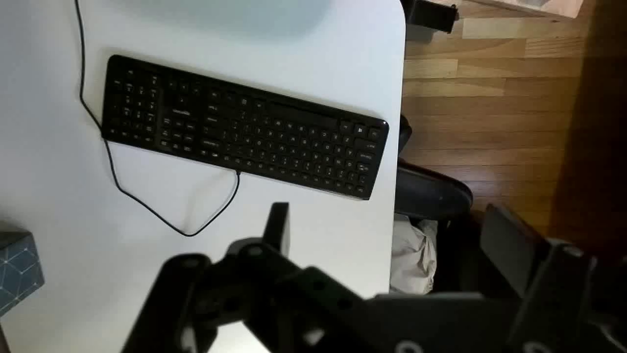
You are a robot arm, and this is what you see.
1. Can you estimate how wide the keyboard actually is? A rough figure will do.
About 0.14 meters.
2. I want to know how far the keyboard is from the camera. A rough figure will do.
About 0.58 meters.
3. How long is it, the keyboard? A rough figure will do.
About 0.45 meters.
